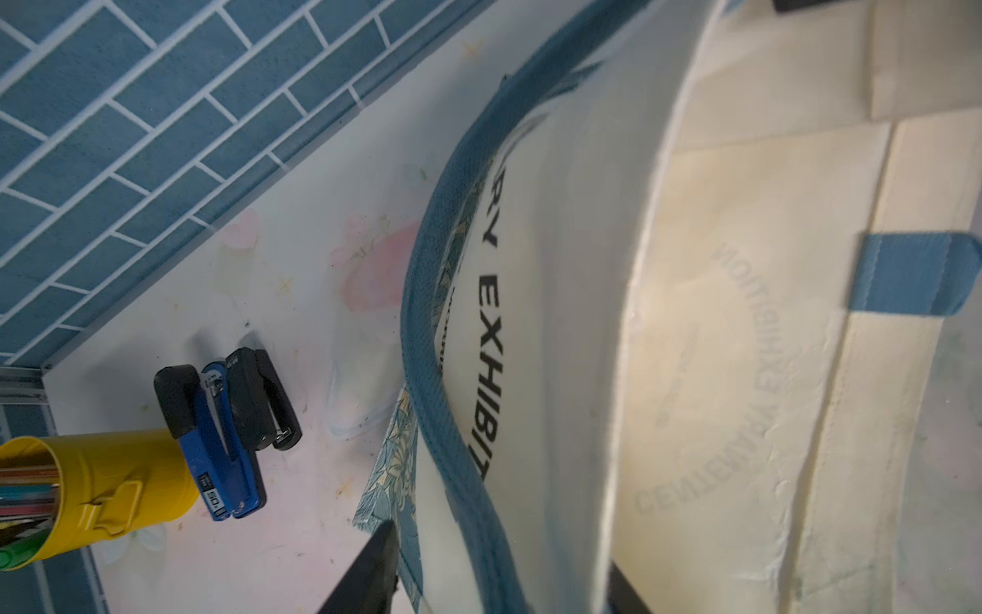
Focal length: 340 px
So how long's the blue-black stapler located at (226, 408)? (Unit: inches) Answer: 5.8 inches
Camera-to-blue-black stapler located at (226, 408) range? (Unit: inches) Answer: 14.2 inches
